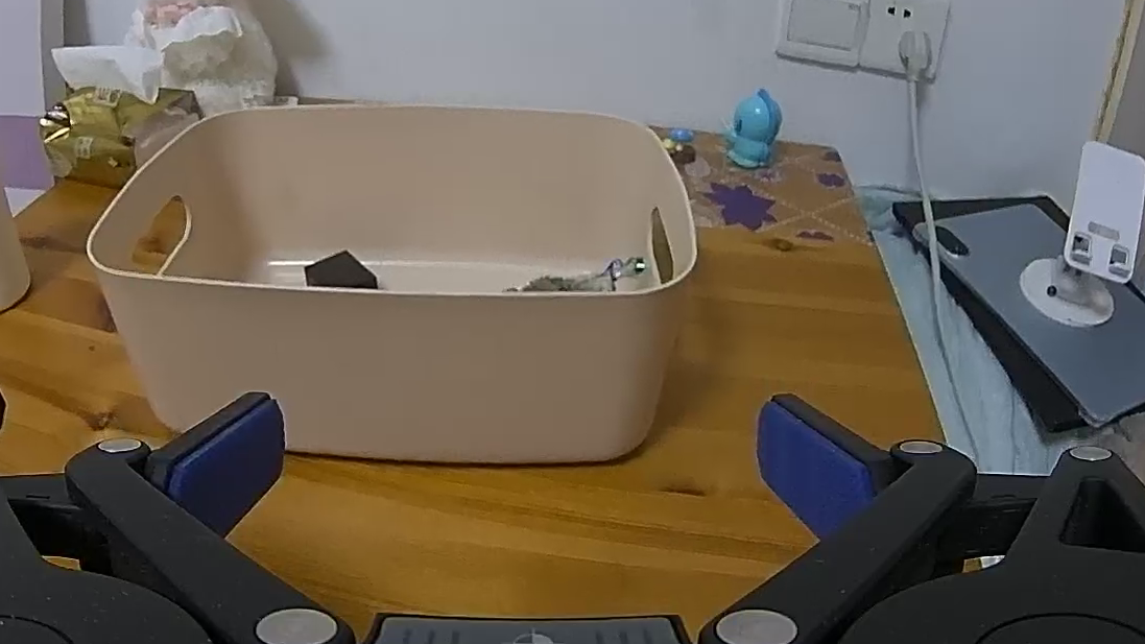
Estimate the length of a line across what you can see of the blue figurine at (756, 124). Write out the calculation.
True size ≈ 7.4 cm
Edge pixels: (749, 168), (762, 89)
Size in pixels = √((762 − 749)² + (168 − 89)²) = 80 px
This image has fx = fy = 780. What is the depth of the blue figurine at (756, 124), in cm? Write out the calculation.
Depth = focal length × true size / size in pixels = 780 × 7.4 / 80 = 72.2 cm
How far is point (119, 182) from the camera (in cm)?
62.1
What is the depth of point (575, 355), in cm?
33.2
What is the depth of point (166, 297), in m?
0.315
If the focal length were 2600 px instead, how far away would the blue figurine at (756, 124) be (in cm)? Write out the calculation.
Depth = focal length × true size / size in pixels = 2600 × 7.4 / 80 = 240.5 cm
